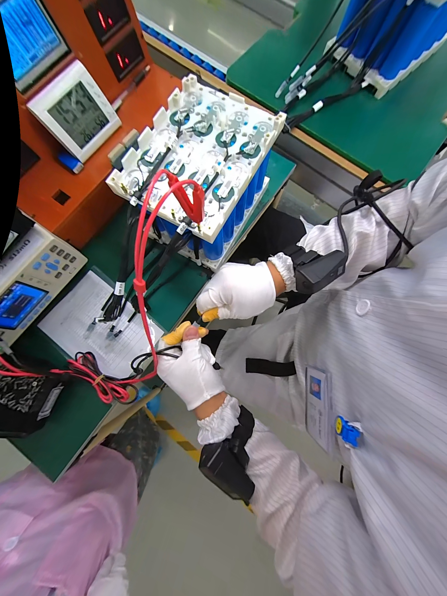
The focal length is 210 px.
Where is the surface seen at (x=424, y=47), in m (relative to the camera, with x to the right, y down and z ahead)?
(0.460, -0.573, 0.486)

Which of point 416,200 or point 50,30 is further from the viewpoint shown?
point 50,30

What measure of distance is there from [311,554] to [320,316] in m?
0.277

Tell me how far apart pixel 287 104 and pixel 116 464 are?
1.050 m

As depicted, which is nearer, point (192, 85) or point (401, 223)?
point (401, 223)

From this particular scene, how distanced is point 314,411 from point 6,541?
0.597m

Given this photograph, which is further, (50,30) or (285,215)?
(285,215)

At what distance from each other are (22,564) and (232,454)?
0.469 metres

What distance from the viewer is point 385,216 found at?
0.895 ft

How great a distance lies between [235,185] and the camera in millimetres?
314

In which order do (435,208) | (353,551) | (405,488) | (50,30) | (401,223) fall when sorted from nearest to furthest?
(405,488), (353,551), (435,208), (401,223), (50,30)

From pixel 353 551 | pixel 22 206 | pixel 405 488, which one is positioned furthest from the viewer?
pixel 22 206

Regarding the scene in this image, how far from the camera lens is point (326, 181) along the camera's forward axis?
1.720 ft

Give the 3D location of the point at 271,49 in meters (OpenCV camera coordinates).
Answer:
(0.132, -0.679, 0.582)

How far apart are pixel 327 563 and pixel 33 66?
0.727 meters

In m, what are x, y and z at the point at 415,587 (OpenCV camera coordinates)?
(0.110, 0.167, 0.122)

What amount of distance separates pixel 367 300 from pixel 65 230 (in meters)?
0.513

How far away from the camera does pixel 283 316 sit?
47.5cm

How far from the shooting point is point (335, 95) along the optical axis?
1.569 feet

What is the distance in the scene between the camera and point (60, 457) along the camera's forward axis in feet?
1.321

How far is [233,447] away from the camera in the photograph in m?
0.259

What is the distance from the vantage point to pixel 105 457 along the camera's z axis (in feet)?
2.073

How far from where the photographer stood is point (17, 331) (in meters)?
0.365
